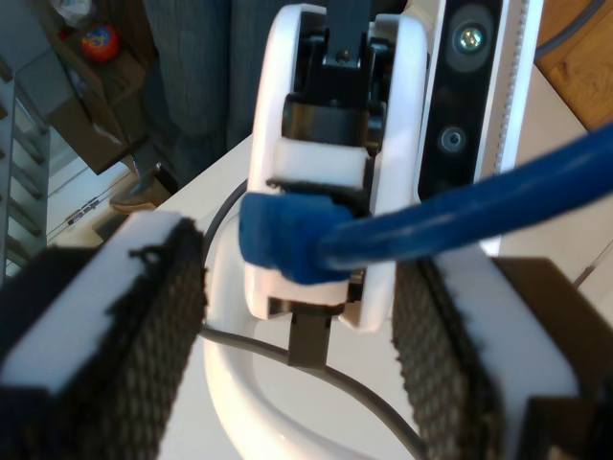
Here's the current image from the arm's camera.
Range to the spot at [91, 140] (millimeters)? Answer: 3246
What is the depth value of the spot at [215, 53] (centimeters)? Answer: 113.7
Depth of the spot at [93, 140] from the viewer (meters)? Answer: 3.245
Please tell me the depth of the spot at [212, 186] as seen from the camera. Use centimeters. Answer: 130.9
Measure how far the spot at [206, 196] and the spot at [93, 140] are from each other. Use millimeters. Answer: 2216
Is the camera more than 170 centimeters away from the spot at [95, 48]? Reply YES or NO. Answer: YES
